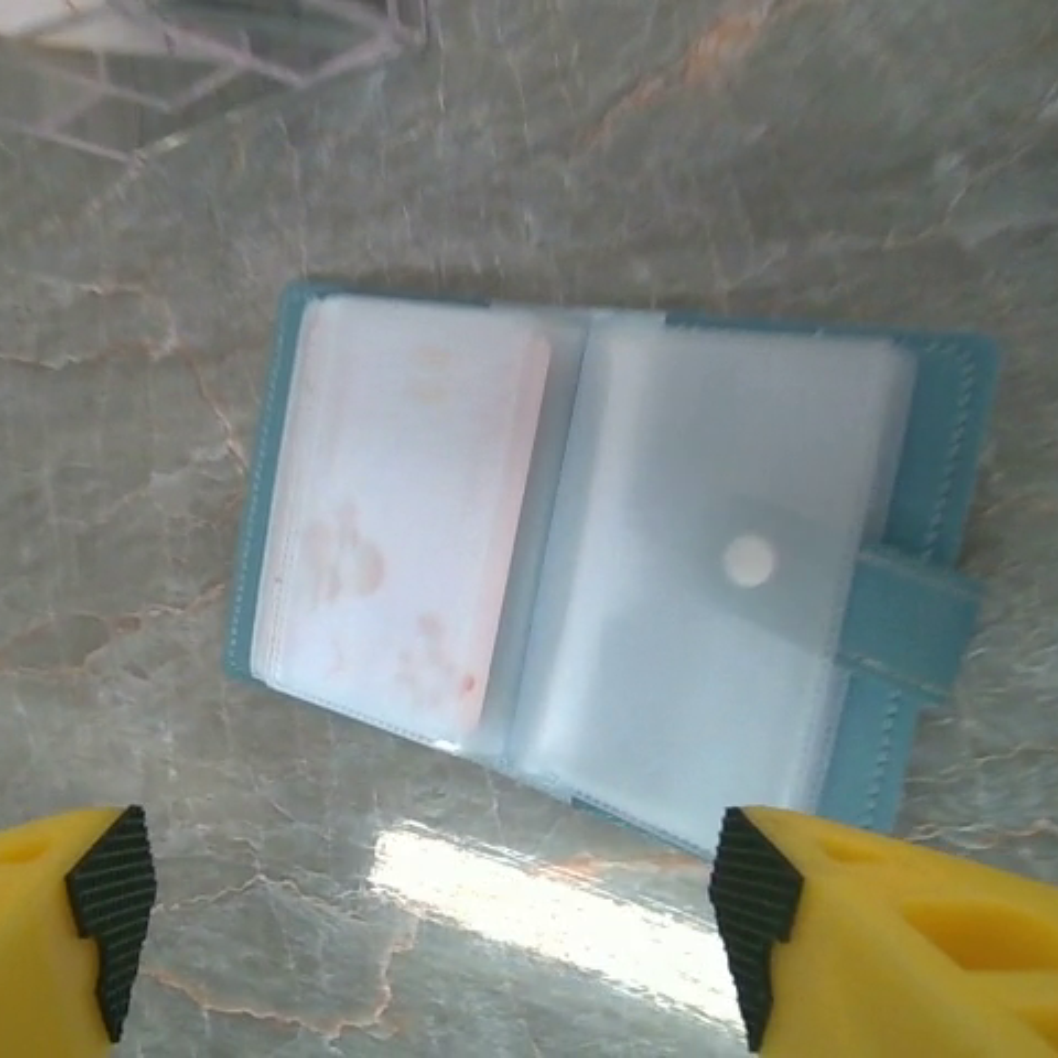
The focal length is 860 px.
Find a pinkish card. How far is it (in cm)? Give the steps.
Pixel: (397, 519)
Edges: (347, 712), (440, 306)
Span in pixels = sqrt((440 - 347)^2 + (712 - 306)^2) = 417 px
True span: about 9.4 cm
Depth = focal length * true span / span in pixels = 860 * 9.4 / 417 = 19.4 cm
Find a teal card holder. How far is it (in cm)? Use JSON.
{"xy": [596, 565], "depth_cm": 17.4}
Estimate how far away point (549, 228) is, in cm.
19.2
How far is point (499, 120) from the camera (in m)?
0.20
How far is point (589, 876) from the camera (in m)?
0.19
